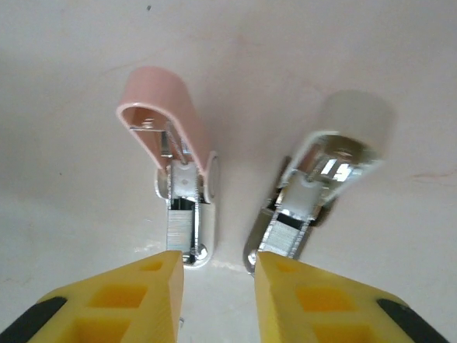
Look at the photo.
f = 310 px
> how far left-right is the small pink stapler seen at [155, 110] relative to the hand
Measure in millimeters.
It comes to 21 millimeters to the left.
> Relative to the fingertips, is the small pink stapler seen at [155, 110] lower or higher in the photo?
The small pink stapler seen at [155, 110] is higher in the photo.
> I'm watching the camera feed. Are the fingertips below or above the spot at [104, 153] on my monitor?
The fingertips appear below the spot at [104, 153] in the camera image.
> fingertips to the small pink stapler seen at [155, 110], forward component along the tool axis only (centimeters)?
I'd say 2.5 centimeters.
